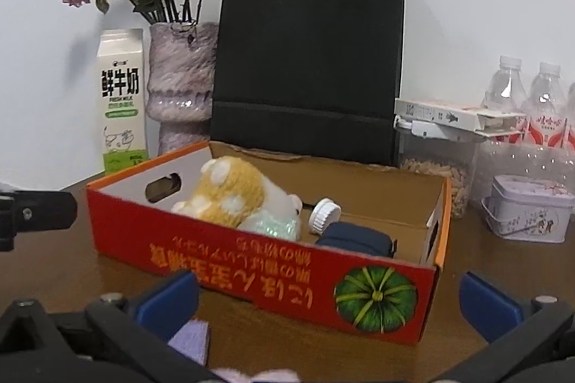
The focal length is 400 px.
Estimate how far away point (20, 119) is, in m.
0.81
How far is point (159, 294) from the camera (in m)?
0.10
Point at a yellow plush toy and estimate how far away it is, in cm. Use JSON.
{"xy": [227, 192], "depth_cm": 33.7}
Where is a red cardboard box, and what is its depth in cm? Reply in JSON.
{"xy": [264, 274], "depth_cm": 29.2}
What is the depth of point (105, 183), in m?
0.36
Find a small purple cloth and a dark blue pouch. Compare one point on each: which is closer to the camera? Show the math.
Small purple cloth: at (192, 335), depth ≈ 25.2 cm
Dark blue pouch: at (357, 239), depth ≈ 35.7 cm
Depths: 25.2 < 35.7
Closer: small purple cloth
